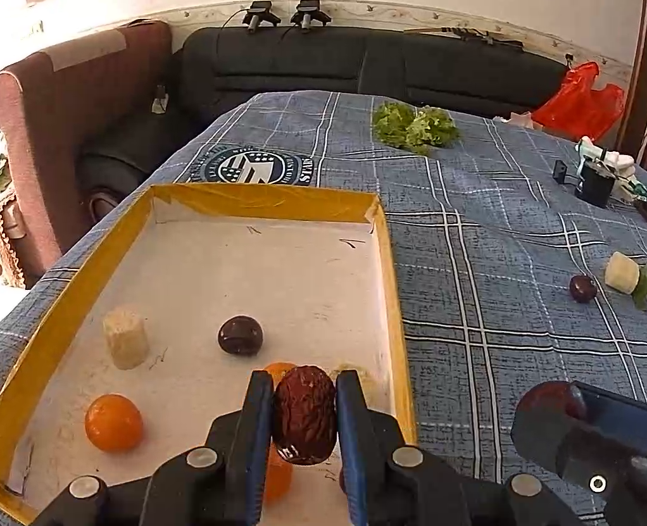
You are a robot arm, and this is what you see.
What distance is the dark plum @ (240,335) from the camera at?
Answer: Roughly 9.4 inches from the viewpoint.
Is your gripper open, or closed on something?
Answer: Closed on a wrinkled, dark red fruit.
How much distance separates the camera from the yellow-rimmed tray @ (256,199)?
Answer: About 14.3 inches.
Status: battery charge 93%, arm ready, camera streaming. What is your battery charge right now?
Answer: My battery charge is 93%.
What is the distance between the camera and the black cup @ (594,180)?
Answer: It's about 17.7 inches away.
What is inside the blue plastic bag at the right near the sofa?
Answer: The bag is red, not blue, and its contents can't be seen.
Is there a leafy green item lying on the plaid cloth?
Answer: Yes, there is.
